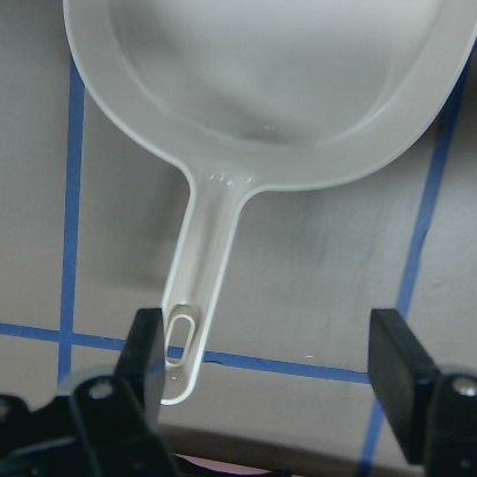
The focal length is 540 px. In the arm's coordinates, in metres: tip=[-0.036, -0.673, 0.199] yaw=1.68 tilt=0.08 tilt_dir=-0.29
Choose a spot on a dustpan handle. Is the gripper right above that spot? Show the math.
Dustpan handle: pixel (219, 194)
Spot straight below the gripper: (264, 184)
Offset right in the picture: about -0.025 m
Offset up in the picture: about 0.001 m
Picture right, in the arm's axes = (cos(yaw), sin(yaw)) = (cos(1.68), sin(1.68)) = (-0.109, 0.994)
Picture up, in the arm's axes = (-sin(yaw), cos(yaw)) = (-0.994, -0.109)
Move = offset right * picture right + offset up * picture up = -0.025 * (-0.109, 0.994) + 0.001 * (-0.994, -0.109) = (0.002, -0.025) m
New position = tip + move = (-0.036, -0.673) + (0.002, -0.025) = (-0.034, -0.698) m
Distance to move = sqrt(0.002^2 + (-0.025)^2) = 0.025 m
Lined up (within 0.02 m)? 0.025 >= 0.02, so no
